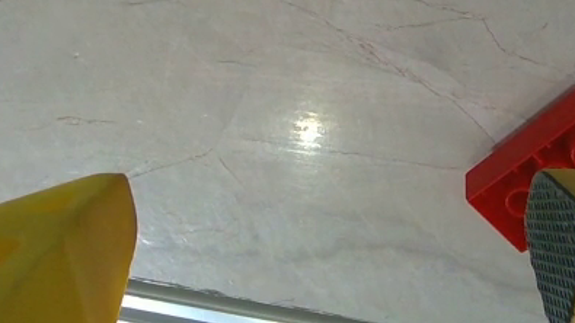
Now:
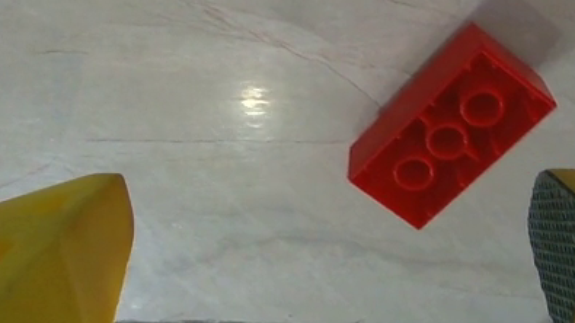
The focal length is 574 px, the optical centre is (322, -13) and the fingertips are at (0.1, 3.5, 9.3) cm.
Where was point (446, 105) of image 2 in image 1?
[558, 149]
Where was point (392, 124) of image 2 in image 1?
[507, 159]
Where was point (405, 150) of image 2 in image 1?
[518, 182]
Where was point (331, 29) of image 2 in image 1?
[463, 73]
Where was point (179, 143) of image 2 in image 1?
[319, 151]
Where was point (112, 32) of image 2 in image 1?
[281, 53]
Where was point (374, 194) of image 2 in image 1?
[488, 217]
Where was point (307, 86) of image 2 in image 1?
[435, 117]
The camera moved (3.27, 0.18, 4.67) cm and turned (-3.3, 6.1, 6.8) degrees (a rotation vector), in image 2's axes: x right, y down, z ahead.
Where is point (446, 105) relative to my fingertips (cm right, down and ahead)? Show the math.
In image 1: (558, 149)
Lens distortion: small
Corrected for the turn = (558, 149) rotated by (3.3, -6.1, -6.8) degrees = (501, 85)
Shift in x = 501 - 446 = 55 px
Pixels from centre = 501 - 322 = 179 px
Depth = (focal length * move right - pixels from centre * move ahead) / shift = (574 * 3.27 - 179 * 4.67) / 55 = (1876.98 - 835.93) / 55 = 1041.05 / 55 = 18.9 cm
Right of the camera = (x - centre x) * depth / focal length = (446 - 322) * 18.9 / 574 = 4.1 cm
Down from the camera = (y - centre y) * depth / focal length = (105 - (-13)) * 18.9 / 574 = 3.9 cm
Offset = (right, down, depth) - fingertips = (4.1, 3.9, 18.9) - (0.1, 3.5, 9.3) = (4.0, 0.4, 9.6) cm
Would the fingertips close on that exact spot? no
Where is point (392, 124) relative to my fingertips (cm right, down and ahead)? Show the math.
In image 1: (507, 159)
Lens distortion: small
Corrected for the turn = (507, 159) rotated by (3.3, -6.1, -6.8) degrees = (456, 101)
Shift in x = 456 - 392 = 64 px
Pixels from centre = 456 - 322 = 134 px
Depth = (focal length * move right - pixels from centre * move ahead) / shift = (574 * 3.27 - 134 * 4.67) / 64 = (1876.98 - 625.78) / 64 = 1251.2 / 64 = 19.6 cm
Right of the camera = (x - centre x) * depth / focal length = (392 - 322) * 19.6 / 574 = 2.4 cm
Down from the camera = (y - centre y) * depth / focal length = (124 - (-13)) * 19.6 / 574 = 4.7 cm
Offset = (right, down, depth) - fingertips = (2.4, 4.7, 19.6) - (0.1, 3.5, 9.3) = (2.3, 1.2, 10.3) cm
Would the fingertips close on that exact spot? no
